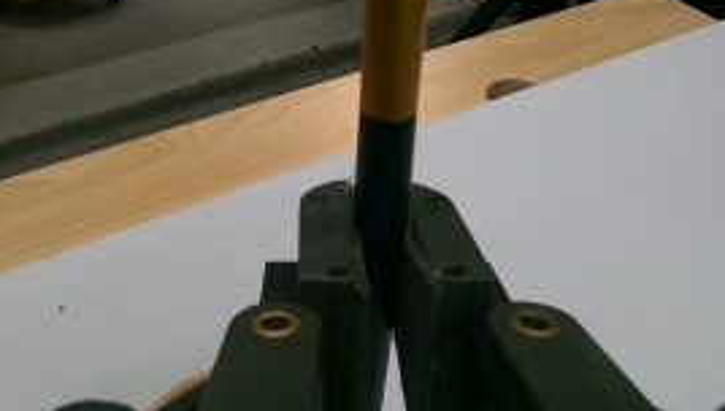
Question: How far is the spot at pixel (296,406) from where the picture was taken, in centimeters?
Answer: The spot at pixel (296,406) sits about 5.9 cm away.

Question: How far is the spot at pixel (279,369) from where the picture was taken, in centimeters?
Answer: The spot at pixel (279,369) sits about 6.4 cm away.

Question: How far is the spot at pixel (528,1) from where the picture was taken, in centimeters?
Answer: The spot at pixel (528,1) sits about 150.0 cm away.

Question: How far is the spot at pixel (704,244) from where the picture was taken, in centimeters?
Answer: The spot at pixel (704,244) sits about 34.3 cm away.

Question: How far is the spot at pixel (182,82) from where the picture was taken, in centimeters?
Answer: The spot at pixel (182,82) sits about 141.0 cm away.

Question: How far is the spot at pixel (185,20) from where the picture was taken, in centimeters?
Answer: The spot at pixel (185,20) sits about 160.4 cm away.

